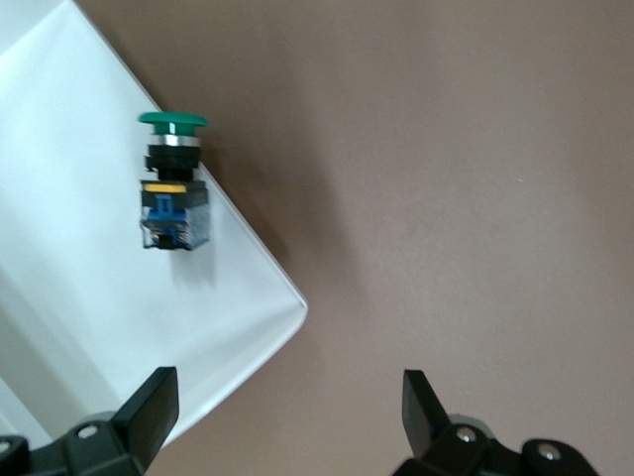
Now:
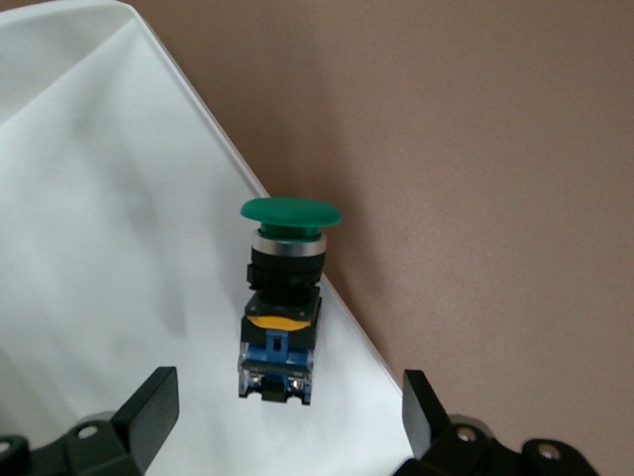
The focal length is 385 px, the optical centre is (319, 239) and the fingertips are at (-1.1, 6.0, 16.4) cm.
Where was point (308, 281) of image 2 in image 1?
[185, 163]
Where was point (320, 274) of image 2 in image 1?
[197, 162]
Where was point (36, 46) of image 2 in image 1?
out of view
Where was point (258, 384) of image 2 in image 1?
[156, 239]
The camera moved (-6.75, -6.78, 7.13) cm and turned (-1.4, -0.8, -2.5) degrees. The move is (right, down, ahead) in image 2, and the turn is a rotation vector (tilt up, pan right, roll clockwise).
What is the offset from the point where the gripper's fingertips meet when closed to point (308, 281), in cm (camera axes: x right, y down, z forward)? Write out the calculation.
Same point in image 1: (185, 163)
Lens distortion: small
Without the rotation = (185, 163) rotated by (1.4, 0.8, 2.5) degrees = (194, 148)
Parallax in y = 148 - 281 = -133 px
Pixels from centre = 148 - 239 = -91 px
Depth = (focal length * move down - pixels from centre * move ahead) / parallax = (385 * (-6.78) - (-91) * 7.13) / (-133) = (-2610.3 - (-648.83)) / (-133) = -1961.47 / (-133) = 14.7 cm
Right of the camera = (x - centre x) * depth / focal length = (308 - 319) * 14.7 / 385 = -0.4 cm
Down from the camera = (y - centre y) * depth / focal length = (281 - 239) * 14.7 / 385 = 1.6 cm
From the fingertips = (right, down, depth) - fingertips = (-0.4, 1.6, 14.7) - (-1.1, 6.0, 16.4) = (0.7, -4.4, -1.7) cm
Between the fingers? no
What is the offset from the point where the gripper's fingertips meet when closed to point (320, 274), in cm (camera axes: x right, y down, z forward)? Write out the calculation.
Same point in image 1: (197, 162)
Lens distortion: small
Without the rotation = (197, 162) rotated by (1.4, 0.8, 2.5) degrees = (206, 147)
Parallax in y = 147 - 274 = -127 px
Pixels from centre = 147 - 239 = -92 px
Depth = (focal length * move down - pixels from centre * move ahead) / parallax = (385 * (-6.78) - (-92) * 7.13) / (-127) = (-2610.3 - (-655.96)) / (-127) = -1954.34 / (-127) = 15.4 cm
Right of the camera = (x - centre x) * depth / focal length = (320 - 319) * 15.4 / 385 = 0.0 cm
Down from the camera = (y - centre y) * depth / focal length = (274 - 239) * 15.4 / 385 = 1.4 cm
From the fingertips = (right, down, depth) - fingertips = (0.0, 1.4, 15.4) - (-1.1, 6.0, 16.4) = (1.1, -4.6, -1.0) cm
Between the fingers? no
